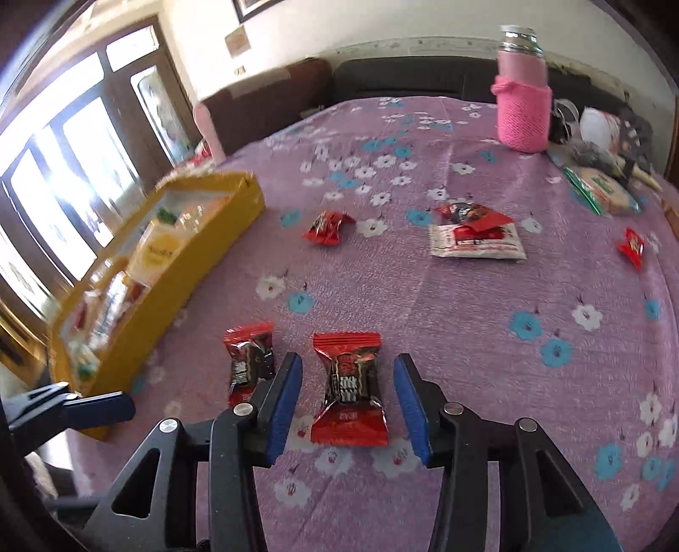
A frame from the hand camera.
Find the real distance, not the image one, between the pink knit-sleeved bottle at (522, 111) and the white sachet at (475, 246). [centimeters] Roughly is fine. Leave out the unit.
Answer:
24
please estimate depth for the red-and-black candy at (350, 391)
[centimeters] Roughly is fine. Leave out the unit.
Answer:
12
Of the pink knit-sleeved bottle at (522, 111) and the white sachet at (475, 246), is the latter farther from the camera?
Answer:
no
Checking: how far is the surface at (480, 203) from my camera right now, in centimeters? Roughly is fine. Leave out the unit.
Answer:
20
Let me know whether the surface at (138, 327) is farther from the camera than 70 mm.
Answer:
yes
